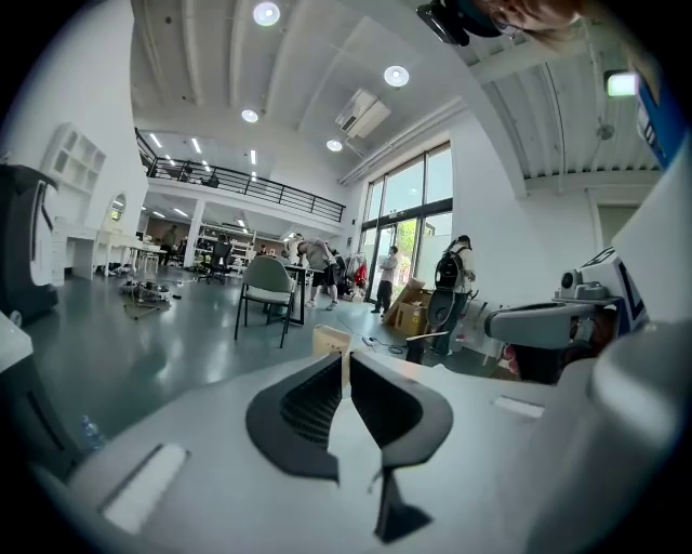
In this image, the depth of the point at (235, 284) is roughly 375 centimetres.
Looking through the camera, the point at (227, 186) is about 504 centimetres away.
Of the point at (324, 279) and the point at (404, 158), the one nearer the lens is the point at (324, 279).
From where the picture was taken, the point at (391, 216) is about 453 centimetres away.
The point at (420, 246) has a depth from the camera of 361 centimetres.
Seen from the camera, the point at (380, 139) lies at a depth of 467 centimetres.
